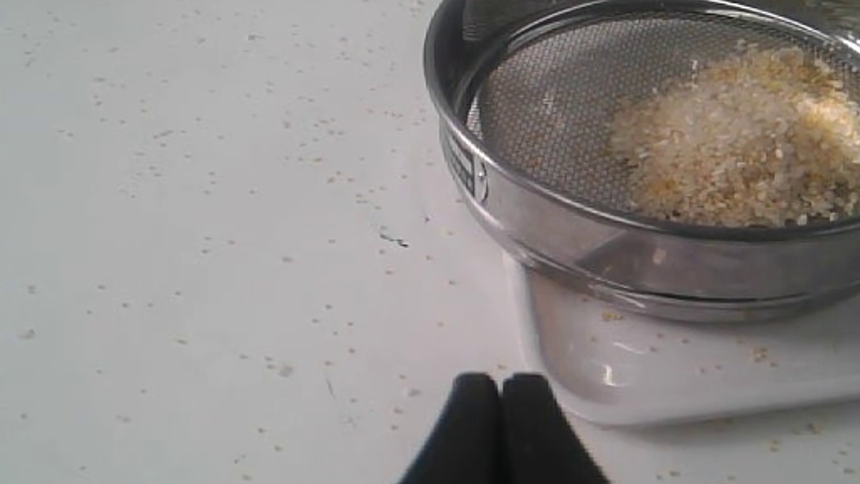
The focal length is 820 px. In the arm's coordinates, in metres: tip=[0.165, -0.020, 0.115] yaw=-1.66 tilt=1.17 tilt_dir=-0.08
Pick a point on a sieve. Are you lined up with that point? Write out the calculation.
Sieve: pixel (592, 17)
Where the gripper would land if it went straight down: below the picture
Offset right in the picture ≈ 0.046 m
Offset up in the picture ≈ 0.288 m
Picture right, in the arm's axes = (cos(yaw), sin(yaw)) = (cos(-1.66), sin(-1.66)) = (-0.089, -0.996)
Picture up, in the arm's axes = (-sin(yaw), cos(yaw)) = (0.996, -0.089)
Move = offset right × picture right + offset up × picture up = 0.046 × (-0.089, -0.996) + 0.288 × (0.996, -0.089) = (0.283, -0.071) m
Goal = tip + move = (0.165, -0.020) + (0.283, -0.071) = (0.448, -0.091) m
Distance to move = √(0.283² + (-0.071)²) = 0.292 m
Lined up (within 0.02 m)? 0.292 ≥ 0.02, so no
